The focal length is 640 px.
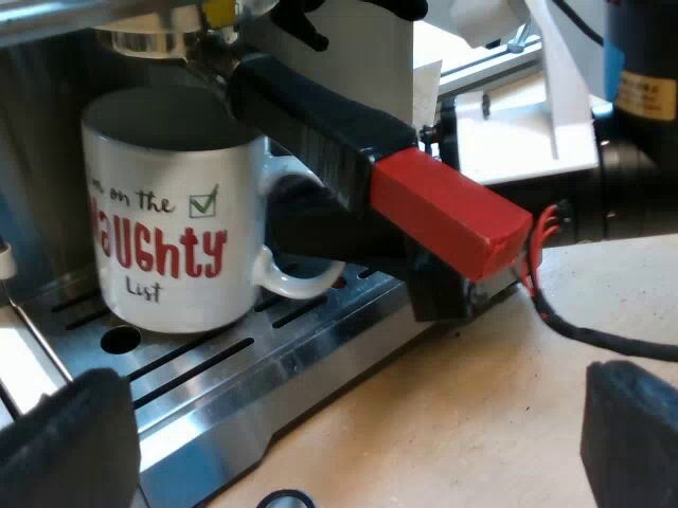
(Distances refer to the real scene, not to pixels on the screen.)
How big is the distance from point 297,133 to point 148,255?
0.337 feet

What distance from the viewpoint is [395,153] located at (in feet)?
0.645

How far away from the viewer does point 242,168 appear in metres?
0.270

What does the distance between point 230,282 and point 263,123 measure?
98mm

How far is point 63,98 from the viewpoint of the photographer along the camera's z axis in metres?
0.290

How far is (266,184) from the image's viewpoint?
29.0 cm

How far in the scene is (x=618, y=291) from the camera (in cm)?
45.1

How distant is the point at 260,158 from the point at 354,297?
103mm

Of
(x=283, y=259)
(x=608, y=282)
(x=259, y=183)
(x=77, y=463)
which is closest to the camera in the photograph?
(x=77, y=463)

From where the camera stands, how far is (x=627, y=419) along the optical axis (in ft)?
0.335

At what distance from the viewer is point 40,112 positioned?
286 mm

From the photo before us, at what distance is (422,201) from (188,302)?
152 mm

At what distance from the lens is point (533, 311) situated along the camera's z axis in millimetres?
431

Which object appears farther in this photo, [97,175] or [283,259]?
[283,259]

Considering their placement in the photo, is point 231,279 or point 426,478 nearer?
point 231,279

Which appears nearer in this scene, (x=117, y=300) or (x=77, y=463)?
(x=77, y=463)

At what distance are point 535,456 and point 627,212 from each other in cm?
15.2

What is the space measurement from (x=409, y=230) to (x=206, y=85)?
107 mm

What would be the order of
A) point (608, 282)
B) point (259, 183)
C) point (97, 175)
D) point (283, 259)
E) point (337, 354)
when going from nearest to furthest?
point (97, 175) → point (259, 183) → point (337, 354) → point (283, 259) → point (608, 282)

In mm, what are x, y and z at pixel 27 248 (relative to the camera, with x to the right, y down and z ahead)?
(-157, -11, 317)

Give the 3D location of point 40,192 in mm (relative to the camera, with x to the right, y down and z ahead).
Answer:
(-145, -37, 307)

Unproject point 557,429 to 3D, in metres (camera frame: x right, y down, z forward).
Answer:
(0.117, 0.089, 0.359)

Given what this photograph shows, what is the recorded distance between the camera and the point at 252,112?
0.226 meters
